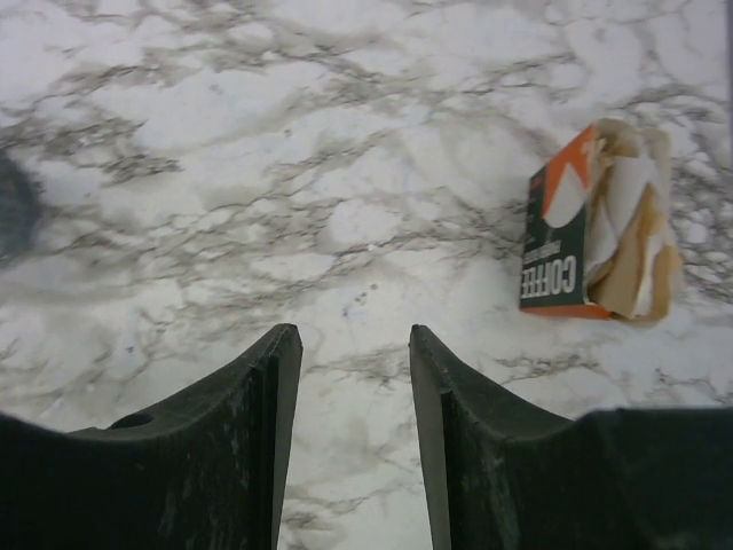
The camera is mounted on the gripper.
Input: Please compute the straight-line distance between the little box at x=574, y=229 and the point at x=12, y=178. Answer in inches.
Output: Around 18.0in, point to point.
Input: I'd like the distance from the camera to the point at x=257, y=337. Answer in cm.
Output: 40.8cm, roughly.
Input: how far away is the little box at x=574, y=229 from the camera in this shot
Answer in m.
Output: Somewhere near 0.328m.
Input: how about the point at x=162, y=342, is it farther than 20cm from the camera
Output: yes
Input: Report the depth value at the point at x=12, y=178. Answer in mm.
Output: Depth: 373mm.
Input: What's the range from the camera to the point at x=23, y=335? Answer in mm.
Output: The depth is 391mm.
